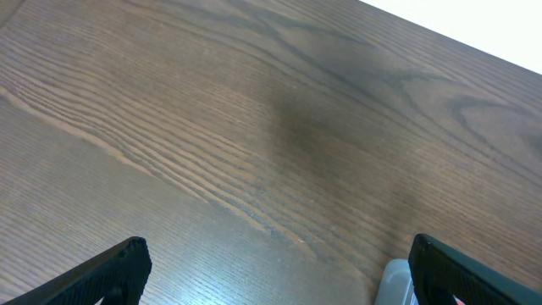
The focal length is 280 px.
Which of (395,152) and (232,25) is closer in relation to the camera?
(395,152)

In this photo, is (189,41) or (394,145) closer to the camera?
(394,145)

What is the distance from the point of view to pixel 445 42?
0.387 metres

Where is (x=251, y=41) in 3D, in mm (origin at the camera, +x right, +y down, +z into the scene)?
(-31, -153, 379)

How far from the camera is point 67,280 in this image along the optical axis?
0.064 m

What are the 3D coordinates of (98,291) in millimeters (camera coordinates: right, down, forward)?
(-46, 36, 71)

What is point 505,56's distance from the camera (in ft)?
1.245

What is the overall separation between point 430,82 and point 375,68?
3.02 inches

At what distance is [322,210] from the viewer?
32.5 cm

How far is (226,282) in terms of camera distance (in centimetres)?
30.4

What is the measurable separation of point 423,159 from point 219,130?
25.8 cm

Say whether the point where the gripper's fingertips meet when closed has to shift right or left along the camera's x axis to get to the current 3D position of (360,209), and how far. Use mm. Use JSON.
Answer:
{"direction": "right", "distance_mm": 104}

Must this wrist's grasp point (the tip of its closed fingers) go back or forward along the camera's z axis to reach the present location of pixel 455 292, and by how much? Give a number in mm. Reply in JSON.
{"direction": "back", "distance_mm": 21}

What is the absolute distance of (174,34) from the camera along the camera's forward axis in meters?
0.379

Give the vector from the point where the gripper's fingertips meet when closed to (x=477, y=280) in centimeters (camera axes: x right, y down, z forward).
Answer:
(5.0, -0.3, -3.0)

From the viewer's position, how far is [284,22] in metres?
0.388

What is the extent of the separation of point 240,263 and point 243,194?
0.077m

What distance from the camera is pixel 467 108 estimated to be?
36.3 cm

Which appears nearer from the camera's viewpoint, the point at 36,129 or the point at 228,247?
the point at 228,247

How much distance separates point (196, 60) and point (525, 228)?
1.514ft

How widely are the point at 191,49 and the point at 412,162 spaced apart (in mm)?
324

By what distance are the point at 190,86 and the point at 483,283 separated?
1.166ft

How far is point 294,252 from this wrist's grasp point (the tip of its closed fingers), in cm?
23.3

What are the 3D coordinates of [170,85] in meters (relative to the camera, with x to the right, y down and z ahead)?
(-0.135, -0.089, 0.360)

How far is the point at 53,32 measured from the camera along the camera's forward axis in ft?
1.230
